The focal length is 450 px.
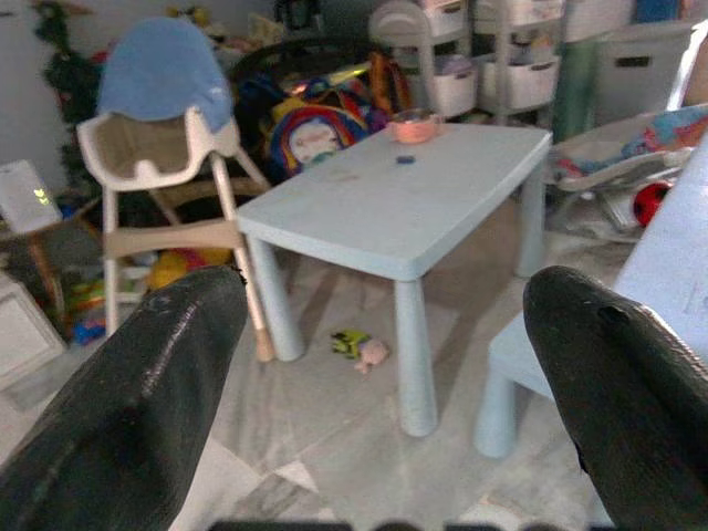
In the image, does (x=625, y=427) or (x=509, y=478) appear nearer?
(x=625, y=427)

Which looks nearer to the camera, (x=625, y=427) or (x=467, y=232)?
(x=625, y=427)

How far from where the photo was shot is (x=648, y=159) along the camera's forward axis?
52.10 inches

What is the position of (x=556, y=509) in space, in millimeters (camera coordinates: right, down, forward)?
(361, 443, 809)

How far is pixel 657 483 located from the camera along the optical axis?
6.3cm

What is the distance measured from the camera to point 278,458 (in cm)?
97.4

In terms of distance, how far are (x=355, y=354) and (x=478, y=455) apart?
38.7 centimetres

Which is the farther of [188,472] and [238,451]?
[238,451]

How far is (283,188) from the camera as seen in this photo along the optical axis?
1102mm

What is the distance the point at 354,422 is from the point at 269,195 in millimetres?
563

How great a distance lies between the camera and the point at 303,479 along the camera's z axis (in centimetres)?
92.7

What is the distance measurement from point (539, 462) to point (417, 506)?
0.835 ft

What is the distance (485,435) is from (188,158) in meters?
1.00

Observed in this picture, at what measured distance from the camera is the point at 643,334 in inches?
2.64

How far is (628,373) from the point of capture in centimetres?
6.6

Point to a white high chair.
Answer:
(156,145)

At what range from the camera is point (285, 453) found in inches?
38.71

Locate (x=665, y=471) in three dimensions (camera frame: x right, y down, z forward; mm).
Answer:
(42, 28, 61)
